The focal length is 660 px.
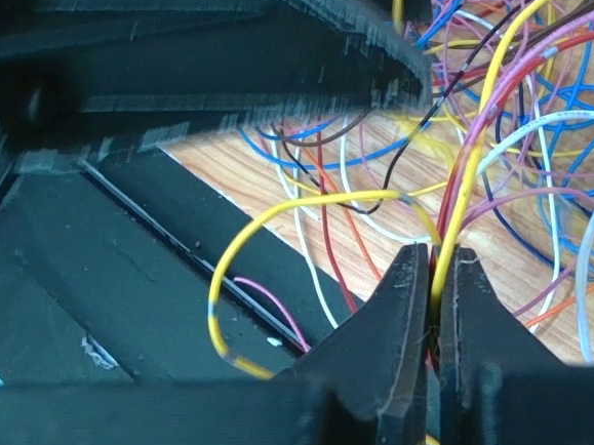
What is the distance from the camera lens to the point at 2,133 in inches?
5.01

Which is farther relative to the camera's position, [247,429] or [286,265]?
[286,265]

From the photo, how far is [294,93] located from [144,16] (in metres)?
0.030

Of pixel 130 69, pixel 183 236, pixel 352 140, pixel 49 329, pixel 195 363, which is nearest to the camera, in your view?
pixel 130 69

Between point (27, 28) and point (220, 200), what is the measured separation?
235 mm

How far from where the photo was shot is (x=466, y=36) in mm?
280

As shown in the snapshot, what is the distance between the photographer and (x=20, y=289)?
412mm

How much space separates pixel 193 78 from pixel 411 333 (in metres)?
0.068

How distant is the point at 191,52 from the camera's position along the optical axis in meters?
0.128

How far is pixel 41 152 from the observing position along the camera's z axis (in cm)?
13.1

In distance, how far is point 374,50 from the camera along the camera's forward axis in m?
0.127

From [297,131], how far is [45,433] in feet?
0.979

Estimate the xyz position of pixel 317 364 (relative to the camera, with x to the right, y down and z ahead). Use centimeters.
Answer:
(0.3, 1.8, 8.6)

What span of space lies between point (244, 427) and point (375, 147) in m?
0.276

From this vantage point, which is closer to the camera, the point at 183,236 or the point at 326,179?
the point at 326,179

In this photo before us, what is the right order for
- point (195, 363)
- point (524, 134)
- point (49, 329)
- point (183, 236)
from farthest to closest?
point (49, 329), point (183, 236), point (195, 363), point (524, 134)

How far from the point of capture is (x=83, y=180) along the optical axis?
1.322ft

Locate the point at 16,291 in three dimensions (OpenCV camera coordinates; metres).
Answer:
(-0.153, 0.038, 0.414)

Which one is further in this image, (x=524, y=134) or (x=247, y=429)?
(x=524, y=134)

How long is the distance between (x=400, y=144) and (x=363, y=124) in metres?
0.022

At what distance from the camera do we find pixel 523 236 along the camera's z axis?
261 mm

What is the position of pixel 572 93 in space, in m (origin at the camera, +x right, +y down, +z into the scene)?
(0.111, -0.052, 0.250)

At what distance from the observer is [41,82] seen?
0.430 ft
